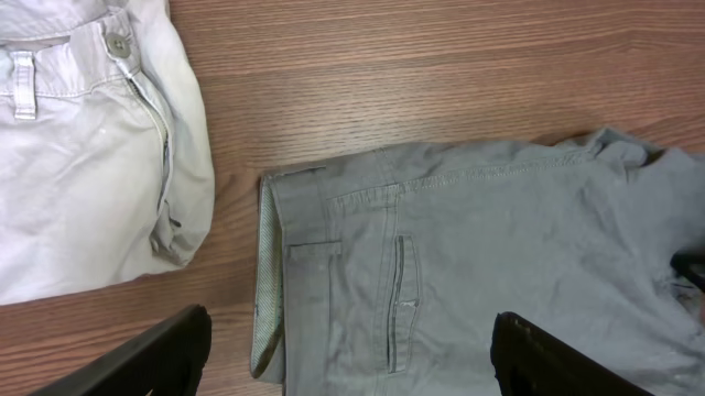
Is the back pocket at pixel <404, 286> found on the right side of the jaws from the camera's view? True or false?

true

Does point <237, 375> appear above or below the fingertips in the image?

Point <237, 375> appears below the fingertips in the image.

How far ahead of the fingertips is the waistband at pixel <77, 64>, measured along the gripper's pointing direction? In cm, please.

Looks like 21.4 centimeters.

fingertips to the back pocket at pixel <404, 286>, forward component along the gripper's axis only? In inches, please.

It's 8.2 inches.

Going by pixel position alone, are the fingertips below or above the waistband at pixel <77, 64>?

In the frame, the fingertips are below the waistband at pixel <77, 64>.

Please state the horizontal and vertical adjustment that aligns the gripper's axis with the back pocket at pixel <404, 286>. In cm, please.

The gripper should go 5.0 centimeters to the right and 16.1 centimeters down.

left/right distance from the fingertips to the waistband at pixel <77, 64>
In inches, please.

It's 8.2 inches to the left.

